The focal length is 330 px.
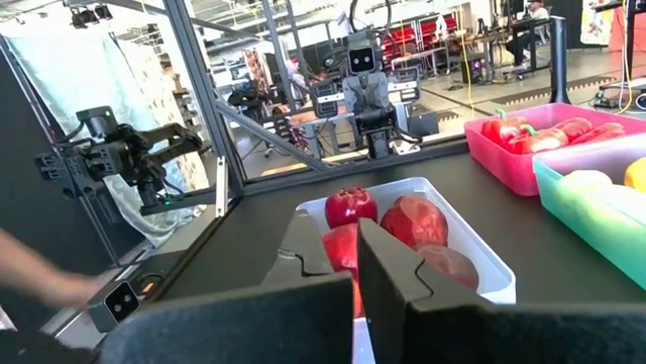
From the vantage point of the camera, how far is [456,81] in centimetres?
415.7

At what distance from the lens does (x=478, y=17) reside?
392.4cm

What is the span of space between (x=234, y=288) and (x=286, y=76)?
2.994 m

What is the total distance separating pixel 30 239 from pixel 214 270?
2835 millimetres

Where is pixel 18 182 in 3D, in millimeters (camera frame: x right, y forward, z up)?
(-2294, 2442, 7)

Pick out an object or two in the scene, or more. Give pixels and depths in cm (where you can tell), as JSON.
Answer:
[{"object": "dark desk", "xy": [252, 218], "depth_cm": 66.8}, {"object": "teal tray", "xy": [597, 222], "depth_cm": 31.8}, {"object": "grey-white tray", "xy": [482, 243]}]

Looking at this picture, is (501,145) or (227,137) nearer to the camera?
(501,145)

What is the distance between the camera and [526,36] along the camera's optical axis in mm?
3763

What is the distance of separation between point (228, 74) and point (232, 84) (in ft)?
0.646

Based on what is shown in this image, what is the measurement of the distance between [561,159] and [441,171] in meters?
0.236

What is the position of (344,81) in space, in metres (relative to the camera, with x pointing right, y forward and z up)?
(0.035, 0.568, 0.176)

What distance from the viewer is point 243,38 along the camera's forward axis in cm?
359.0

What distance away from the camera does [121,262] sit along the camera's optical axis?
3.095 metres

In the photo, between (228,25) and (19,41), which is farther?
(228,25)

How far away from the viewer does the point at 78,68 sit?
2.750 meters

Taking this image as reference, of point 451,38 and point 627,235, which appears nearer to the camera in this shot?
point 627,235

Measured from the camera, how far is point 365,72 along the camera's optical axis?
57.8 centimetres

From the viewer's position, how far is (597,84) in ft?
9.526
